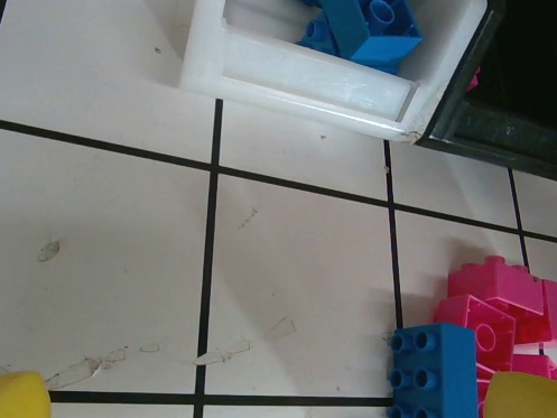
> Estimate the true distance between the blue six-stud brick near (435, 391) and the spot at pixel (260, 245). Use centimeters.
~9.6 cm.
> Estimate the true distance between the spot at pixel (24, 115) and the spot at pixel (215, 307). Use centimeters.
~11.0 cm.
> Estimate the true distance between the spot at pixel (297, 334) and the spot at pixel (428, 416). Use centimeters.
~6.2 cm.
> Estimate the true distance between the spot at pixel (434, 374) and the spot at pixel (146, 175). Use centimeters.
~14.9 cm.
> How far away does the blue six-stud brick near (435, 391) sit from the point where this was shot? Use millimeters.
~183 mm.
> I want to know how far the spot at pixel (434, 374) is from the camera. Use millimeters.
~185 mm.
